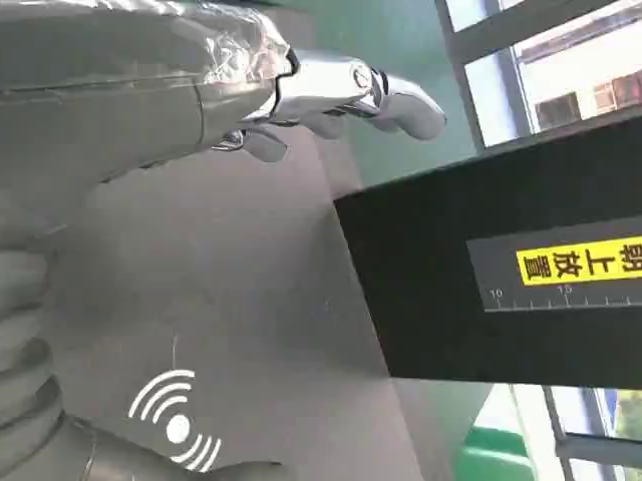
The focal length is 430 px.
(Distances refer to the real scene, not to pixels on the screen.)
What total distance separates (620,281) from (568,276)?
2.2cm

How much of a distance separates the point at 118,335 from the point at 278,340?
0.286ft

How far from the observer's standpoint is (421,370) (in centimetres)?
28.1

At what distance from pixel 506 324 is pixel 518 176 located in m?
0.08

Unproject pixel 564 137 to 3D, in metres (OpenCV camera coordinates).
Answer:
(0.111, -0.047, 0.191)

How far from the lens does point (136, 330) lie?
17.7 centimetres

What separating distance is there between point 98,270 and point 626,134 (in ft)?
0.73

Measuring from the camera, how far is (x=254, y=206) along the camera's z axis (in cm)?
23.6

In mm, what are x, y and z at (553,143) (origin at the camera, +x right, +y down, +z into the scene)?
(108, -45, 195)

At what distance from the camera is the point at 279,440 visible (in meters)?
0.23

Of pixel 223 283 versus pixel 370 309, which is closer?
pixel 223 283

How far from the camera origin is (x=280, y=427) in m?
0.23

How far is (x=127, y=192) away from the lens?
0.597ft

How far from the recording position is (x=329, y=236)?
0.922ft

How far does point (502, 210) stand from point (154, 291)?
171 millimetres

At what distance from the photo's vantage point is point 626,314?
7.55 inches

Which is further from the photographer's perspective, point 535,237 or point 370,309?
point 370,309

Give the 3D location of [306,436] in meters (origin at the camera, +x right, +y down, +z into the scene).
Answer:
(-0.008, 0.111, 0.242)

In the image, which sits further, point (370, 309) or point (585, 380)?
point (370, 309)

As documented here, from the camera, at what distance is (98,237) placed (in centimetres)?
17.0

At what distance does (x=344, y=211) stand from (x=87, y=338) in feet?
0.56
